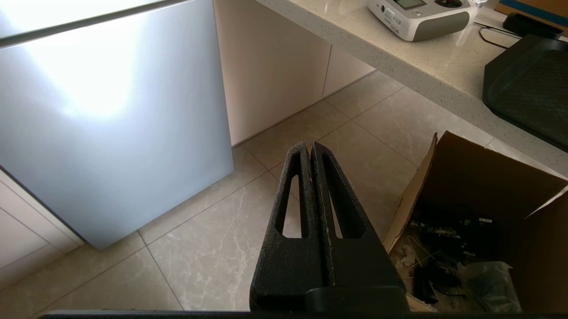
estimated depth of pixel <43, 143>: 0.714 m
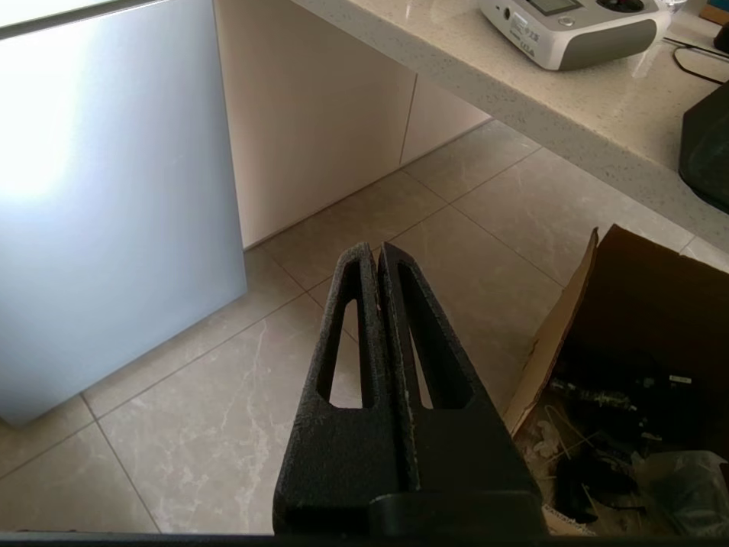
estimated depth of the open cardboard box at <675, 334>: 1.188 m
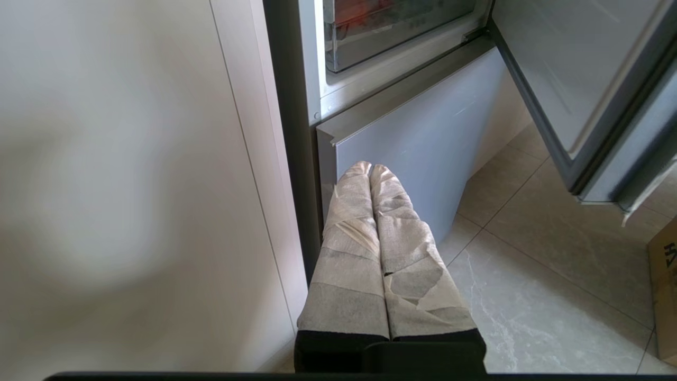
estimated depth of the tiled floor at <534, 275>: 1.279 m
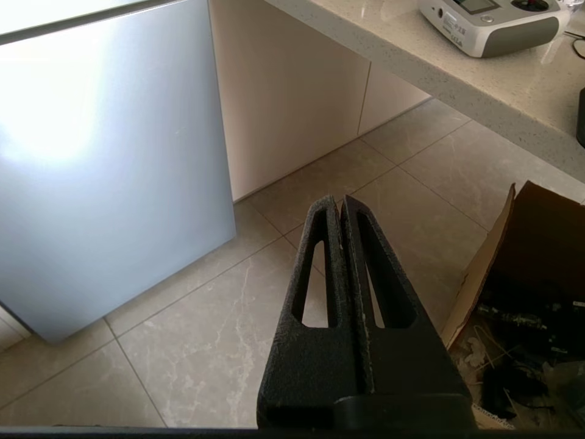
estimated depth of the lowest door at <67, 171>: 0.817 m
